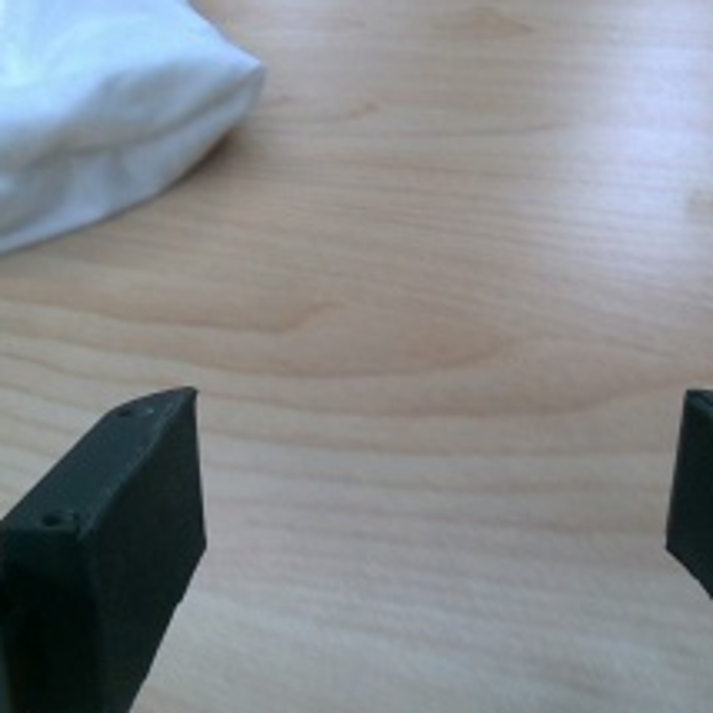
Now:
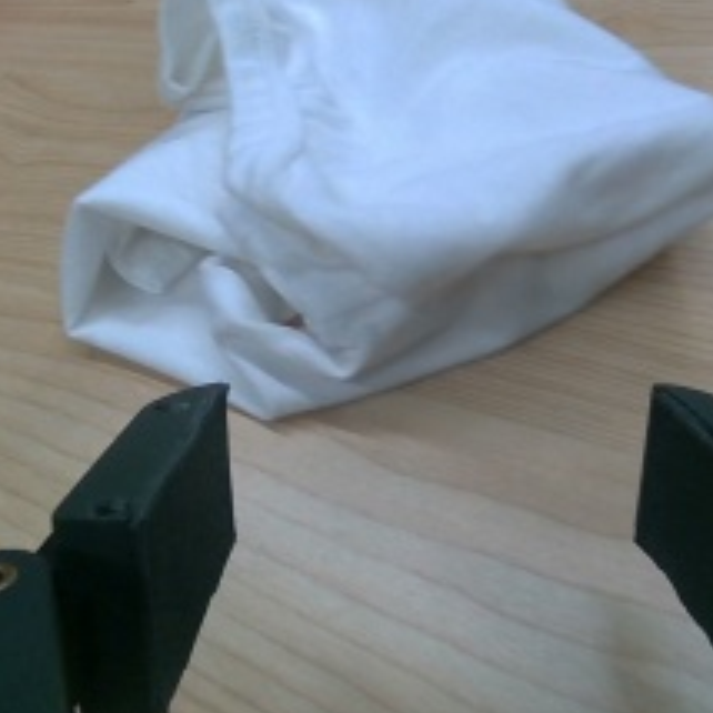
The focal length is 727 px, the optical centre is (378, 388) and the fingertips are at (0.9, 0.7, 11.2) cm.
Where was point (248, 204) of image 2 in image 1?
out of view
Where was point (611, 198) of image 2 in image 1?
[145, 103]
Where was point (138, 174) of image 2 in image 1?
out of view
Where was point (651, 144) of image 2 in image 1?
[166, 65]
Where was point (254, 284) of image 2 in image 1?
out of view
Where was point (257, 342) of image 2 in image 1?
out of view
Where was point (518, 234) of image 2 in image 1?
[66, 120]
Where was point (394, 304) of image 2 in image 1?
[2, 180]
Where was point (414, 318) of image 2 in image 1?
[18, 190]
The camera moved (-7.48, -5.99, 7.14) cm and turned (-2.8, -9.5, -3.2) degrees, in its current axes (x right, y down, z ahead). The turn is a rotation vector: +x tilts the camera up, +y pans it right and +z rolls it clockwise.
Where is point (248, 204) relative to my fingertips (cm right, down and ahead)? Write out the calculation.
Match in image 1: out of view, so can't triangulate
Estimated depth ~ 15.8 cm
Right of the camera = (x - centre x) * depth / focal length = (248 - 378) * 15.8 / 727 = -2.8 cm
Down from the camera = (y - centre y) * depth / focal length = (204 - 388) * 15.8 / 727 = -4.0 cm
Offset = (right, down, depth) - fingertips = (-2.8, -4.0, 15.8) - (0.9, 0.7, 11.2) = (-3.7, -4.7, 4.6) cm
Would the fingertips close on that exact spot? no
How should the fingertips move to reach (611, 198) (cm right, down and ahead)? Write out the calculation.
Match in image 1: (145, 103)
Lens distortion: small
With the camera's turn undone = (145, 103) rotated by (2.8, 9.5, 3.2) degrees = (286, 63)
Disparity in x = 286 - 611 = -325 px
Pixels from centre = 286 - 378 = -92 px
Depth = (focal length * move right - pixels from centre * move ahead) / disparity = (727 * (-7.48) - (-92) * 7.14) / (-325) = (-5437.96 - (-656.88)) / (-325) = -4781.08 / (-325) = 14.7 cm
Right of the camera = (x - centre x) * depth / focal length = (611 - 378) * 14.7 / 727 = 4.7 cm
Down from the camera = (y - centre y) * depth / focal length = (198 - 388) * 14.7 / 727 = -3.8 cm
Offset = (right, down, depth) - fingertips = (4.7, -3.8, 14.7) - (0.9, 0.7, 11.2) = (3.8, -4.5, 3.5) cm
Would the fingertips close on that exact spot? no
